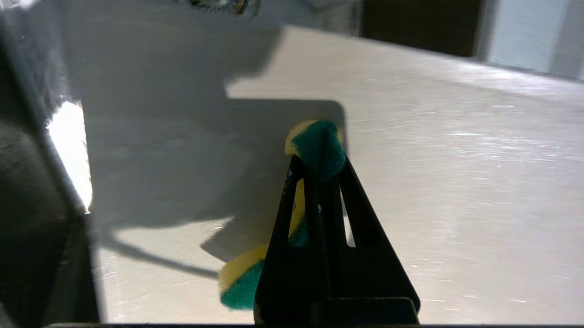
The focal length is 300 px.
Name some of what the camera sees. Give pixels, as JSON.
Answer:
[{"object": "sponge", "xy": [317, 147]}]

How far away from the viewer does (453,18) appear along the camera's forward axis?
40.2cm

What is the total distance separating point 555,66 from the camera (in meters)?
0.435

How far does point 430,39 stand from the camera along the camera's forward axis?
1.431ft

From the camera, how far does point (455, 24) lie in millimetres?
401

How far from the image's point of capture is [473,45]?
0.385 metres

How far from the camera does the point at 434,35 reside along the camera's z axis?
43.0 cm

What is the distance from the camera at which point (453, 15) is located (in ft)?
1.314
